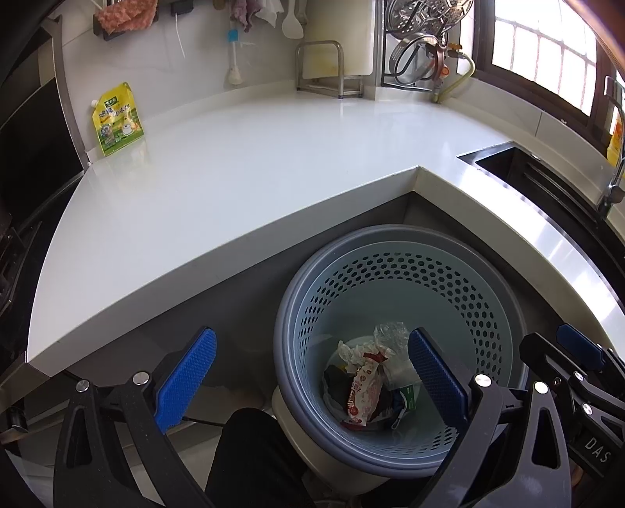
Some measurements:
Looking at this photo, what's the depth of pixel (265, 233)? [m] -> Roughly 0.187 meters from the viewpoint.
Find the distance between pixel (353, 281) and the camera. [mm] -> The camera is 316 millimeters from pixel (353, 281).
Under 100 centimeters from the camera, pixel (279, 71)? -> yes
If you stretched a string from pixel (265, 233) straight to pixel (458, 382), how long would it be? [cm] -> Somewhere around 16.4 centimeters.
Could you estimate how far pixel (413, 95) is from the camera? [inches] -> It's 22.3 inches away.
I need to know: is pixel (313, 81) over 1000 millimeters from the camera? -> no
